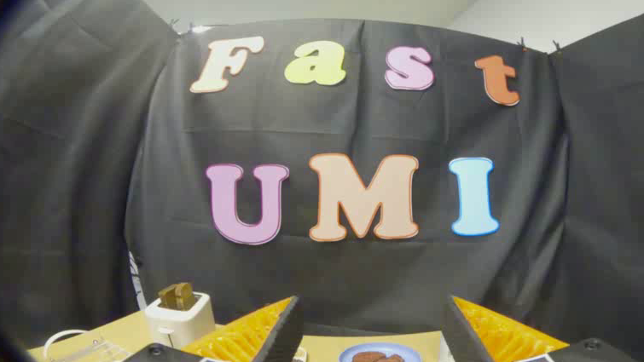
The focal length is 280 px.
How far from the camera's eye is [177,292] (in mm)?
593

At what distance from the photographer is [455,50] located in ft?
3.333

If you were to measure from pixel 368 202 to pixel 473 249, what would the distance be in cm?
42.6

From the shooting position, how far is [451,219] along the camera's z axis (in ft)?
2.895

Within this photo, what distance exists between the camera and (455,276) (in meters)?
0.829

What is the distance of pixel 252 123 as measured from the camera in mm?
1019

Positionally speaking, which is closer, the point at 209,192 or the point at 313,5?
the point at 209,192

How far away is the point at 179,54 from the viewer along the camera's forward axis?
1.096 m

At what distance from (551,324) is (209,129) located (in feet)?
5.336

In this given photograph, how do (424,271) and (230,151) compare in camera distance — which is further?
(230,151)

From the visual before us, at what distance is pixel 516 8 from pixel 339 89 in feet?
4.915

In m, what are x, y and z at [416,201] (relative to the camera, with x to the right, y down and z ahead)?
(0.320, 0.079, 0.911)

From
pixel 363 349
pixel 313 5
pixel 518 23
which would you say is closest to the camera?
pixel 363 349

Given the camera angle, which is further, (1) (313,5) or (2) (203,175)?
(1) (313,5)

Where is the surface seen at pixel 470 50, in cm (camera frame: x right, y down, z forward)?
(63.3, -69.9, 100.7)

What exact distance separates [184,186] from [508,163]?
1.245 meters

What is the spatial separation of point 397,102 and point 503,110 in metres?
0.457

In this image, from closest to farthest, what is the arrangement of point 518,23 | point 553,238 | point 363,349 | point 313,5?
1. point 363,349
2. point 553,238
3. point 518,23
4. point 313,5

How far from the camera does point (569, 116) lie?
0.815 meters

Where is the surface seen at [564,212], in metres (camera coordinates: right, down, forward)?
(0.937, 0.135, 0.785)

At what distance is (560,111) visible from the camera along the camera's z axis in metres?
0.852

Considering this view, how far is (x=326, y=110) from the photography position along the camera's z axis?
100.6 centimetres

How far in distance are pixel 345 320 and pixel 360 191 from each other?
529 millimetres
